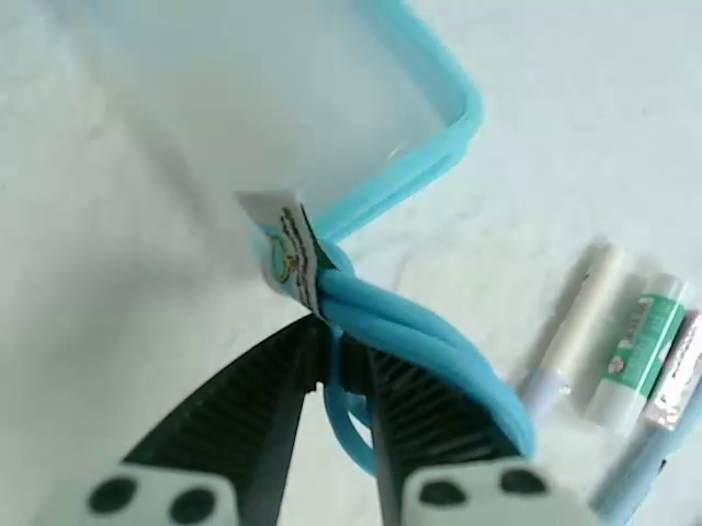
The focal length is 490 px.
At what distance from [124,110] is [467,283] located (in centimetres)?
18.2

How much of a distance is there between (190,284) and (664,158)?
24.9cm

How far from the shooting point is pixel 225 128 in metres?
0.24

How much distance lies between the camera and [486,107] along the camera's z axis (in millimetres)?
255

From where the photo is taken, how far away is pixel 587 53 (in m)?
0.27

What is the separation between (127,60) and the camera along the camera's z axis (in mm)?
236

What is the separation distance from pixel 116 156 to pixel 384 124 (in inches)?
5.01

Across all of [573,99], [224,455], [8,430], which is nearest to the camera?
[224,455]

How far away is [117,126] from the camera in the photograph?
0.23 meters

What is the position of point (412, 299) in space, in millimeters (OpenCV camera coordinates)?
(25, 18, 238)

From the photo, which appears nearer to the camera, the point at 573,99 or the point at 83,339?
the point at 83,339

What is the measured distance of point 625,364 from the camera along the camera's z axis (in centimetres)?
23.8

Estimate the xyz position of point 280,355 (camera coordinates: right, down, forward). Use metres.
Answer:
(-0.019, 0.022, 0.117)

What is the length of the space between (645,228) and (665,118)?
63mm

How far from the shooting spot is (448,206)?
0.805 ft

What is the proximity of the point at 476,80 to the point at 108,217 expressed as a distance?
19.2cm

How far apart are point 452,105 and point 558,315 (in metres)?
0.12

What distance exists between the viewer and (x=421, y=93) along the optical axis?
0.25 m

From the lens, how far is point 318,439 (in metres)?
0.22

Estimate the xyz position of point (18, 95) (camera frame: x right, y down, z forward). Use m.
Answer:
(-0.158, -0.077, 0.227)

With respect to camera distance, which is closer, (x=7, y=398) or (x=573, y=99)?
(x=7, y=398)

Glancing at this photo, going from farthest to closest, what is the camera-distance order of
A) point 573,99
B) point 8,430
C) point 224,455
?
point 573,99, point 8,430, point 224,455

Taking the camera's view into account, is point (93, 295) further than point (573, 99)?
No
